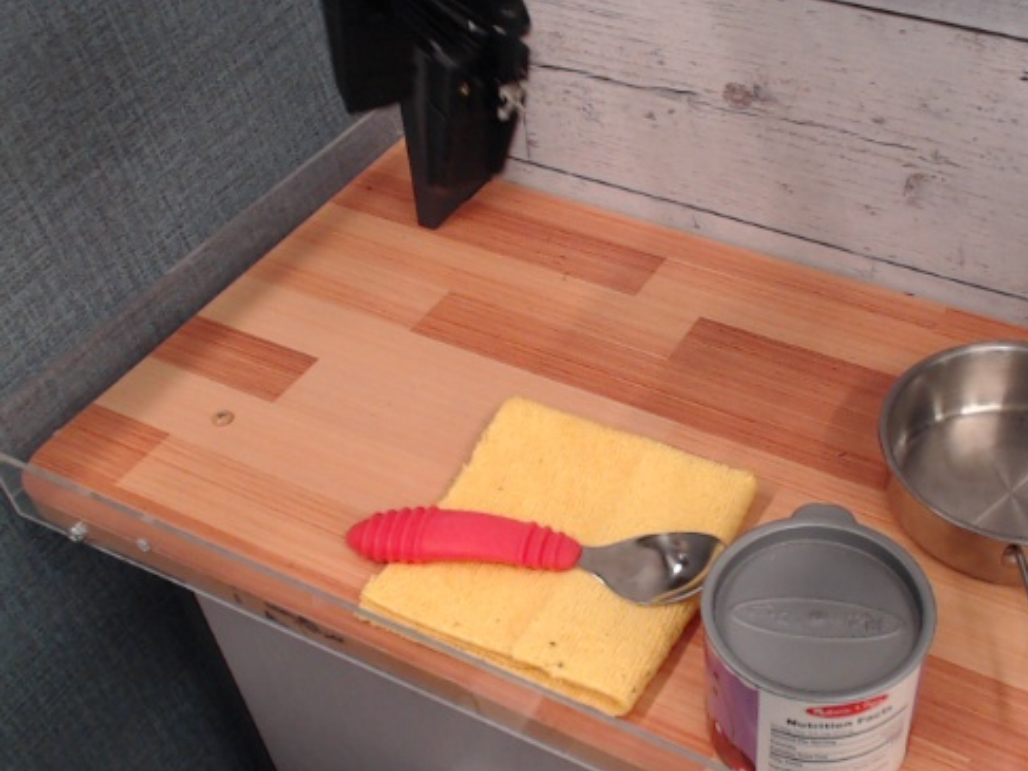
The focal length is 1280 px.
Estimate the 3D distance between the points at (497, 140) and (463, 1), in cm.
5.3
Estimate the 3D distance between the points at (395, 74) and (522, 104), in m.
0.083
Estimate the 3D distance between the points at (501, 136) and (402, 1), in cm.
5.0
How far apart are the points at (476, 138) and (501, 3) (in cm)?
4.8
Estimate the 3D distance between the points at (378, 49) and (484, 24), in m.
0.084
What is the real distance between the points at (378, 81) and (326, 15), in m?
0.028
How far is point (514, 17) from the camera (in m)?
0.363
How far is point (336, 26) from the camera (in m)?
0.414
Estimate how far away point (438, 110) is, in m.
0.383
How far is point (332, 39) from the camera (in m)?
0.421
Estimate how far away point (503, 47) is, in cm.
36.4
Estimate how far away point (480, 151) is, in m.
0.407
